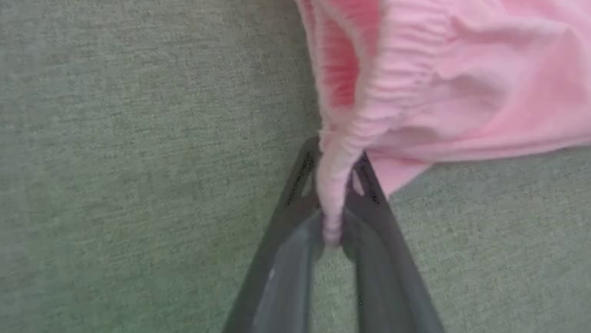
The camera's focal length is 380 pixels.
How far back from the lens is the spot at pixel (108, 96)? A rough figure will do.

I'd say 11 centimeters.

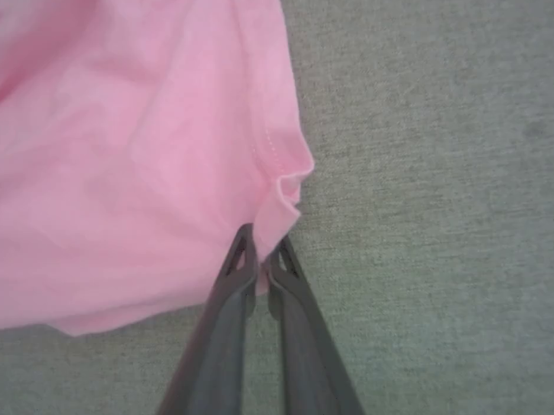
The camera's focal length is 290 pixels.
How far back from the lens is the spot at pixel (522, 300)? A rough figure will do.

I'd say 10 centimeters.

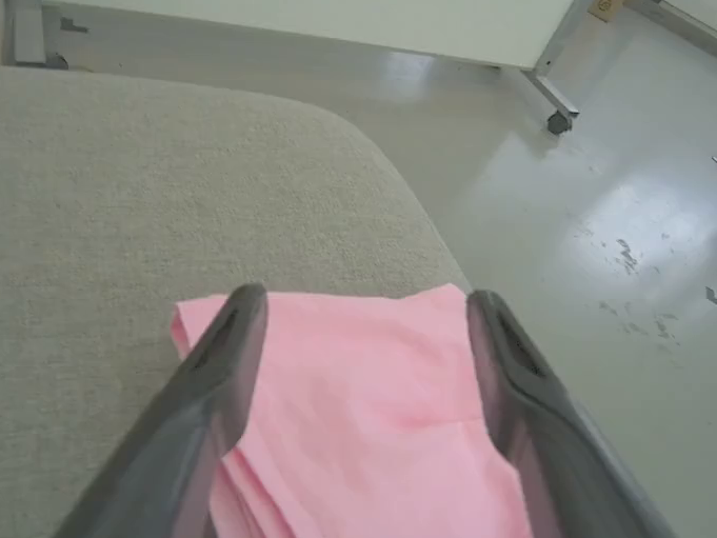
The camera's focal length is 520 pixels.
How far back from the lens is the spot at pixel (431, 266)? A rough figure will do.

I'd say 32 centimeters.

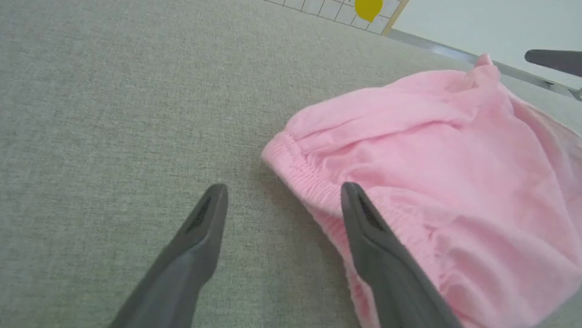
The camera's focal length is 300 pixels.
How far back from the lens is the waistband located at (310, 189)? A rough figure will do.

I'd say 14 centimeters.

